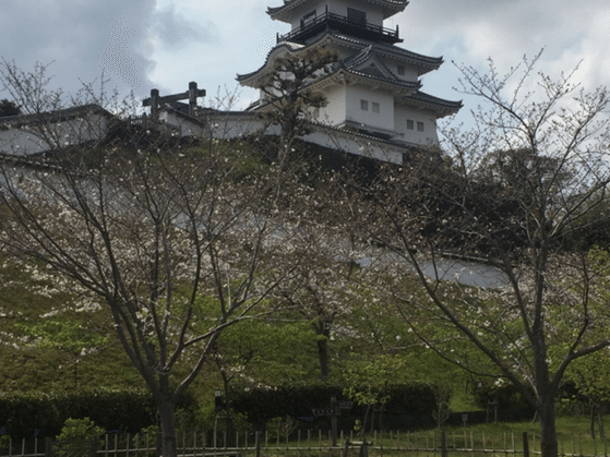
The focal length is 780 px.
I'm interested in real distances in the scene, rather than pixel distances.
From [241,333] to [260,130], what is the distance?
187 inches

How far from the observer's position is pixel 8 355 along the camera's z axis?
1911 centimetres

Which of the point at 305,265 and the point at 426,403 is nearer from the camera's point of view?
the point at 305,265

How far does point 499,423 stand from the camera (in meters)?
22.8

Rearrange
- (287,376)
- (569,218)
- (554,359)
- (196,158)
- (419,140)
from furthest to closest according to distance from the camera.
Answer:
(419,140) > (287,376) > (554,359) > (196,158) > (569,218)

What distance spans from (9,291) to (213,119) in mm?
12257

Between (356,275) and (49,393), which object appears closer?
(49,393)

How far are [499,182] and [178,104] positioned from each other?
33.4 m

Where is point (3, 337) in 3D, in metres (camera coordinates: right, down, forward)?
(-7.44, 2.70, 19.55)

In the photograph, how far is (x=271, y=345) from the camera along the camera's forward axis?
18.0 meters

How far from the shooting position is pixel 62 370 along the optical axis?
19222 mm

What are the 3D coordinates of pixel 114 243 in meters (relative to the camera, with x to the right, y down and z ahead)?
(-4.17, 0.33, 17.19)

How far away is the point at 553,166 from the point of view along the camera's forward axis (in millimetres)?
11747

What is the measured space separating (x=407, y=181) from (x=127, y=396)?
7.59 metres

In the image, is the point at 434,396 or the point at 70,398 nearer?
the point at 70,398

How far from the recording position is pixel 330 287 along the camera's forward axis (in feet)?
66.8

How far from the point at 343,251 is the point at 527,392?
1038 cm

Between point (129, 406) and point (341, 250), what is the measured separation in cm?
703

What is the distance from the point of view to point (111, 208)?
53.5 feet

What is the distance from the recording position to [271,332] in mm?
17258

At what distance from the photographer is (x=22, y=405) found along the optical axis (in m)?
14.9

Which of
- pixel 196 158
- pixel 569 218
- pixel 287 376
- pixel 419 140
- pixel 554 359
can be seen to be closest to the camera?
pixel 569 218

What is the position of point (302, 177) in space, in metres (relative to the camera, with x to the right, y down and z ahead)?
(-0.10, -2.46, 37.27)
